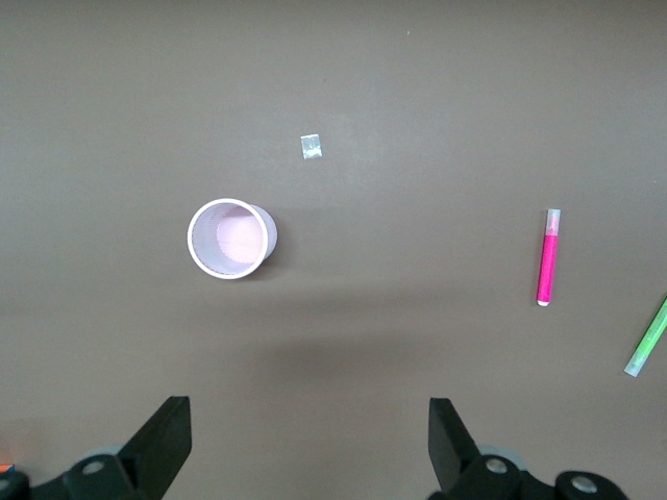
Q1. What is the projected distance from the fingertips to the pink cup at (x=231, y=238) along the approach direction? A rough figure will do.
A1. 0.36 m

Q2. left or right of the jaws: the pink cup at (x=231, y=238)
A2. left

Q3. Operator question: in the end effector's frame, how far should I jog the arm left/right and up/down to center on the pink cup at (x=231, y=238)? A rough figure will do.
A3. 0.13 m left, 0.05 m up

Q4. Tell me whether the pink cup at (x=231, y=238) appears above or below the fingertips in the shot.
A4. above

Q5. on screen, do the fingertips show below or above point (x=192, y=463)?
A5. above

